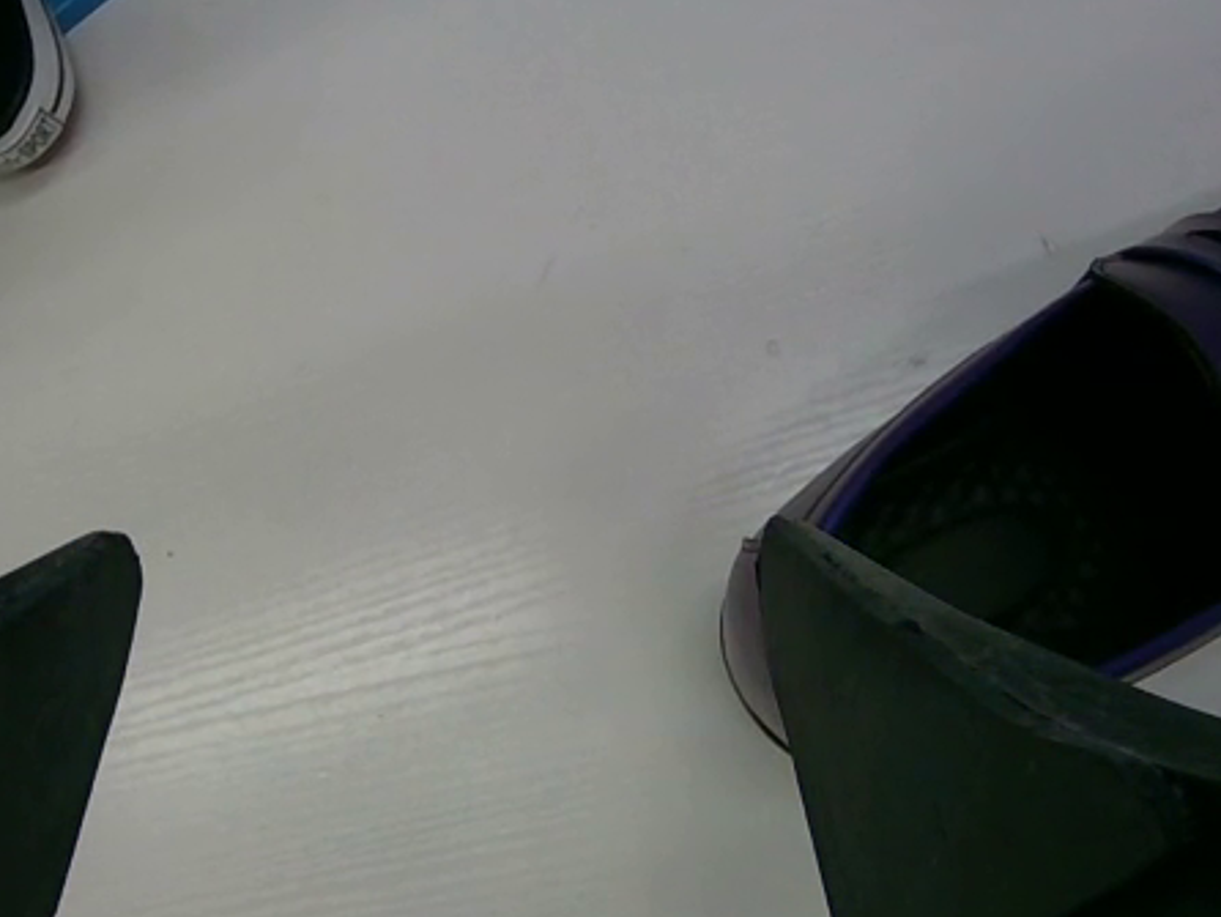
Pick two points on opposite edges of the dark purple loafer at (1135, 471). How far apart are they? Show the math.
Physical span ≈ 8.4 cm
Edge pixels: (1050, 304), (1216, 631)
Apparent span = √((1216 − 1050)² + (631 − 304)²) = 367 px
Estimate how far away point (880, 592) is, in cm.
11.3
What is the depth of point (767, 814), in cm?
32.5
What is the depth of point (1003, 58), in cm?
36.1
